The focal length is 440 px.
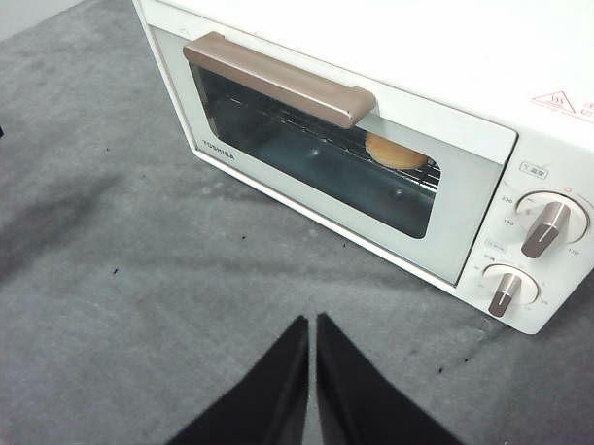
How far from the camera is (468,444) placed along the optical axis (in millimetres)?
308

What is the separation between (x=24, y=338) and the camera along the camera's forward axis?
15.19 inches

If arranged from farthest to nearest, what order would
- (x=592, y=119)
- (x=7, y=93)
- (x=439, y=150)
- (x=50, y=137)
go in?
(x=7, y=93)
(x=50, y=137)
(x=439, y=150)
(x=592, y=119)

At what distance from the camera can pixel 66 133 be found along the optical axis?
544 millimetres

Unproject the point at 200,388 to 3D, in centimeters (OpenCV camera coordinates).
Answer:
(-7.6, 13.1, 34.9)

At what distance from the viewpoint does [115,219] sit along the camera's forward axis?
458 mm

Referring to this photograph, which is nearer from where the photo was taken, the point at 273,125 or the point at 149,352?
the point at 149,352

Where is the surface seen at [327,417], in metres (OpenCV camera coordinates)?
(0.007, 0.046, 0.103)

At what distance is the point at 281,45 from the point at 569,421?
0.33 metres

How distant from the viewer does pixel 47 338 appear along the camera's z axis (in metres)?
0.38

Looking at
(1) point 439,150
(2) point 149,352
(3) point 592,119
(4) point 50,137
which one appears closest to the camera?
(3) point 592,119

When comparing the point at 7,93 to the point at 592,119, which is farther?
the point at 7,93

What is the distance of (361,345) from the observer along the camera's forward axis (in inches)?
14.09

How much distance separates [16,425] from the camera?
13.48 inches

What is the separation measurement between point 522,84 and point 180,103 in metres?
0.30

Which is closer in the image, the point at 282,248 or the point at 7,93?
the point at 282,248

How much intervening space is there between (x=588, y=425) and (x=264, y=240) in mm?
298

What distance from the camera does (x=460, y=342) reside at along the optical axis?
0.35 m

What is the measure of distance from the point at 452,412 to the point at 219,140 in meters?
0.31

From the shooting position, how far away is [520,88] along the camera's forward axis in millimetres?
222

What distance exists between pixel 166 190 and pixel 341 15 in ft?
0.91

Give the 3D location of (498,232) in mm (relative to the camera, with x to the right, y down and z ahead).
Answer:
(124, 6, 268)

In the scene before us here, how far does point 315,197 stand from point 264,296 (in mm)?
99
